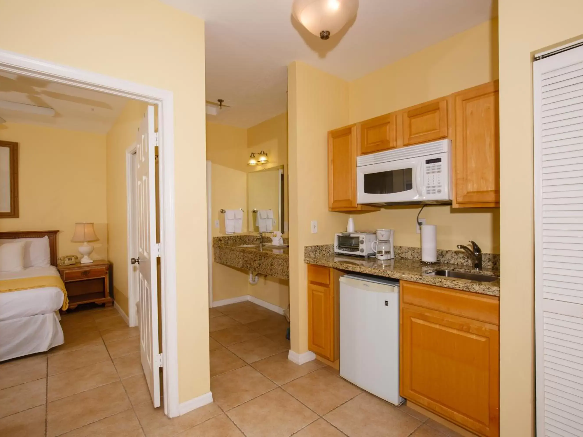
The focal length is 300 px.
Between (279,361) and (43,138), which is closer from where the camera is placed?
(279,361)

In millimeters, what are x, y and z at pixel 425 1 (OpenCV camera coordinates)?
(887, -1439, 1955)

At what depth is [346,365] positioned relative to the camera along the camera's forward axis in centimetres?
239

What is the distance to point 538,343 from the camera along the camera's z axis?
56.1 inches

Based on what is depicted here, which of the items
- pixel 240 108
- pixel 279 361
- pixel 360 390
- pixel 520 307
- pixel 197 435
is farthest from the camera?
pixel 240 108

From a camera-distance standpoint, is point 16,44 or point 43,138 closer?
point 16,44

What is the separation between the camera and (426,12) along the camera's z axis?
206 cm

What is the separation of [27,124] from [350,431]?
18.4 feet

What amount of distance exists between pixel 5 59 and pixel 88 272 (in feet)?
11.8

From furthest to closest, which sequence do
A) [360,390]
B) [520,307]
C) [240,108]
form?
[240,108] → [360,390] → [520,307]

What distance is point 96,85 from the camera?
5.72ft

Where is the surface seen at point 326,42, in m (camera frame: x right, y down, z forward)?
(0.29, -1.43, 2.41)

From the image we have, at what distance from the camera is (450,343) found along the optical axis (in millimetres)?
1779

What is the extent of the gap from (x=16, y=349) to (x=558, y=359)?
4272 mm

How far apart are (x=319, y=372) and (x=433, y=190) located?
1.78m

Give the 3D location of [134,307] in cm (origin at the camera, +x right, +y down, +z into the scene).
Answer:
(-194, 110, 373)

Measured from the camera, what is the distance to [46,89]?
10.5 ft

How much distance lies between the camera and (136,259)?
2578 mm

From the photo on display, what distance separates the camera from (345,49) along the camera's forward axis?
252 cm

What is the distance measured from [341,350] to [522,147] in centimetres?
189

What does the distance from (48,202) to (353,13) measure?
16.7 ft

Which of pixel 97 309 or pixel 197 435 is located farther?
pixel 97 309

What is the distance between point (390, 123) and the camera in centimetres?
240
